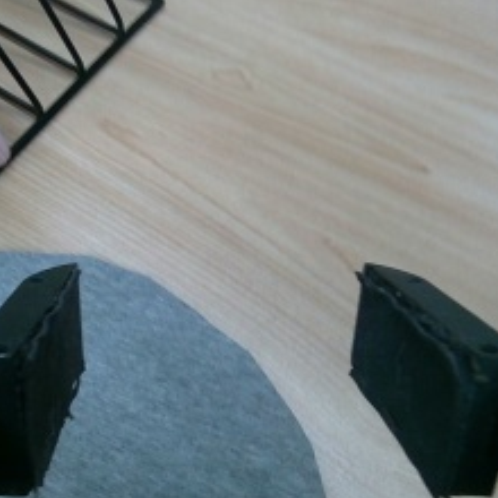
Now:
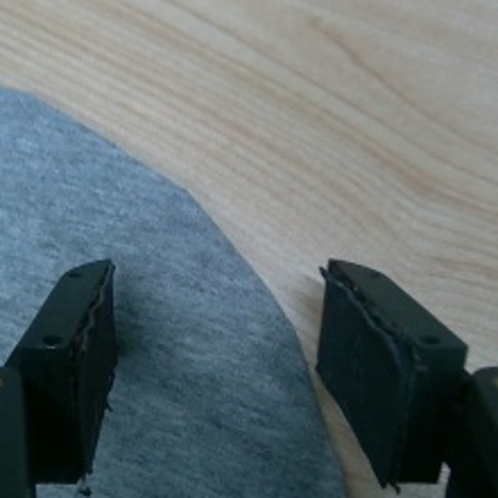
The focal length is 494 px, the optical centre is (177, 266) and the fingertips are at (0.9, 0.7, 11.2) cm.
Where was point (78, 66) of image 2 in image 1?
[176, 257]
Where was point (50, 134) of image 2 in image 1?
[165, 309]
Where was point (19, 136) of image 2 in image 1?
[145, 308]
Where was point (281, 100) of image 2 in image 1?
[304, 292]
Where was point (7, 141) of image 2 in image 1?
[138, 311]
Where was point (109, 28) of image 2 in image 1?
[197, 233]
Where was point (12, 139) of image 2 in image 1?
[141, 310]
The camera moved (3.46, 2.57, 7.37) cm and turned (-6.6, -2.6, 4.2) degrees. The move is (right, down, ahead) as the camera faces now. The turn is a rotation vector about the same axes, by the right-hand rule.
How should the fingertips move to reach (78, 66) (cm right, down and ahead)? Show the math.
In image 1: (176, 257)
Lens distortion: small
With the camera's turn undone = (176, 257) rotated by (6.6, 2.6, -4.2) degrees = (196, 199)
Parallax in y = 199 - 66 = 133 px
Pixels from centre = 199 - 266 = -67 px
Depth = (focal length × move down - pixels from centre × move ahead) / parallax = (494 × 2.57 - (-67) × 7.37) / 133 = (1269.58 - (-493.79)) / 133 = 1763.37 / 133 = 13.3 cm
Right of the camera = (x - centre x) × depth / focal length = (78 - 177) × 13.3 / 494 = -2.7 cm
Down from the camera = (y - centre y) × depth / focal length = (66 - 266) × 13.3 / 494 = -5.4 cm
Offset = (right, down, depth) - fingertips = (-2.7, -5.4, 13.3) - (0.9, 0.7, 11.2) = (-3.6, -6.1, 2.1) cm
Between the fingers? no
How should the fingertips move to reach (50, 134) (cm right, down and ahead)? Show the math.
In image 1: (165, 309)
Lens distortion: small
With the camera's turn undone = (165, 309) rotated by (6.6, 2.6, -4.2) degrees = (189, 252)
Parallax in x = 189 - 50 = 139 px
Pixels from centre = 189 - 177 = 12 px
Depth = (focal length × move right - pixels from centre × move ahead) / parallax = (494 × 3.46 - 12 × 7.37) / 139 = (1709.24 - 88.44) / 139 = 1620.8 / 139 = 11.7 cm
Right of the camera = (x - centre x) × depth / focal length = (50 - 177) × 11.7 / 494 = -3.0 cm
Down from the camera = (y - centre y) × depth / focal length = (134 - 266) × 11.7 / 494 = -3.1 cm
Offset = (right, down, depth) - fingertips = (-3.0, -3.1, 11.7) - (0.9, 0.7, 11.2) = (-3.9, -3.8, 0.5) cm
Between the fingers? no
